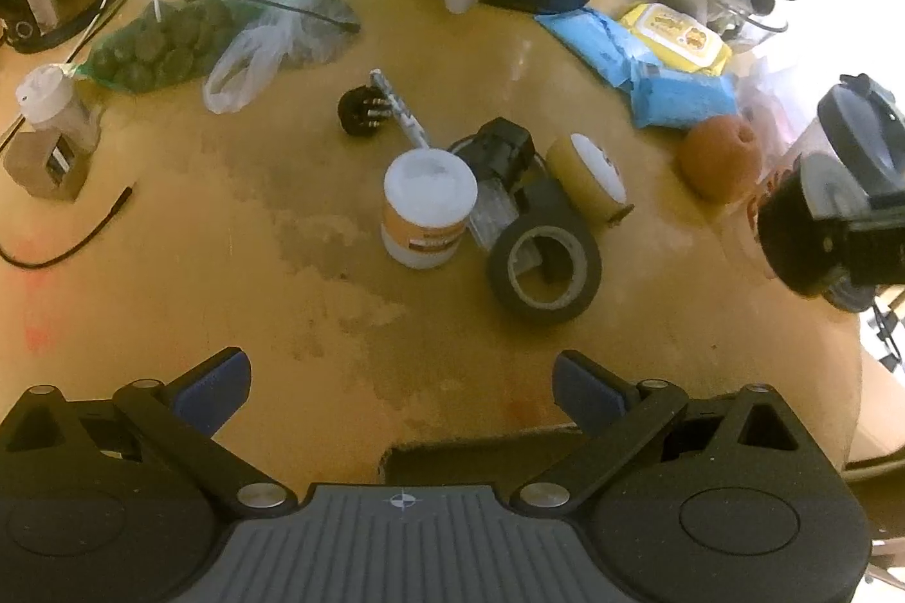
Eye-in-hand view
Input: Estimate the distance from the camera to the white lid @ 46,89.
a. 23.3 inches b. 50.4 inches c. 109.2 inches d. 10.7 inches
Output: d.
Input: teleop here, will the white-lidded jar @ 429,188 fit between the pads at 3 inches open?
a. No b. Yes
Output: b.
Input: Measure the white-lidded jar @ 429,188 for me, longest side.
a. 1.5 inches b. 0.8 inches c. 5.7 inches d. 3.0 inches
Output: d.
